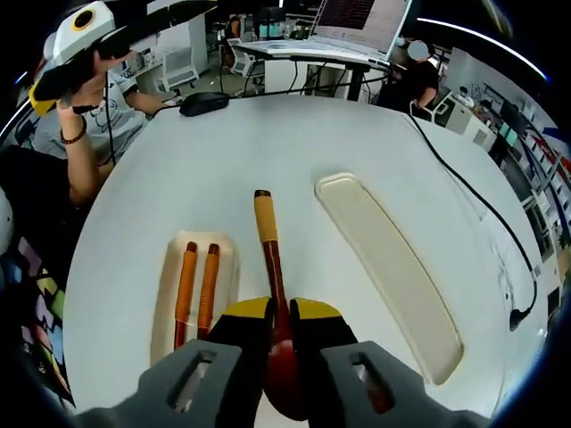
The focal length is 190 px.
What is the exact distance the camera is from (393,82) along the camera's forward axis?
4.121ft

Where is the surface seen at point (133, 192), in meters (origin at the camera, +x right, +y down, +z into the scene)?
(-0.181, -0.026, 0.173)

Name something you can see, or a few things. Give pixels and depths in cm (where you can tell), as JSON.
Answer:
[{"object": "case", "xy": [169, 303], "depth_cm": 11.0}, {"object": "laptop", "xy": [356, 21]}, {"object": "chopsticks", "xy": [209, 283], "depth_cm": 11.6}, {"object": "black mouse", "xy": [203, 103], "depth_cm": 27.8}, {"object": "black cable", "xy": [476, 195]}, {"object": "white bench", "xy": [268, 143], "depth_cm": 22.8}]

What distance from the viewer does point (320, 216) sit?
0.164 m

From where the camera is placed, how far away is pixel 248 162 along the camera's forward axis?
203 millimetres

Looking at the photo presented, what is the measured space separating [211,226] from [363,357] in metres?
0.145

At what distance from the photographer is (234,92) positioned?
2.279 metres

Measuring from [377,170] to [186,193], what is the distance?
221 mm

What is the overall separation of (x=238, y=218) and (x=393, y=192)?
169mm

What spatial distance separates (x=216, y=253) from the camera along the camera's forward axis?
0.425ft

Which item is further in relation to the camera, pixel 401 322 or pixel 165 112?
pixel 165 112

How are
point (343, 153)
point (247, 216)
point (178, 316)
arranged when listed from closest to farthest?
point (178, 316) → point (247, 216) → point (343, 153)

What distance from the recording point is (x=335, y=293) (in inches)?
4.88

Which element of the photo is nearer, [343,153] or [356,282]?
[356,282]

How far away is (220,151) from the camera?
21.7 cm

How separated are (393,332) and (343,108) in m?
0.380

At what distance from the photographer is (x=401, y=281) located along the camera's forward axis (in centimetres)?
12.8

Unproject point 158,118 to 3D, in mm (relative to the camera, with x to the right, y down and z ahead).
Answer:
(-266, -203, 296)
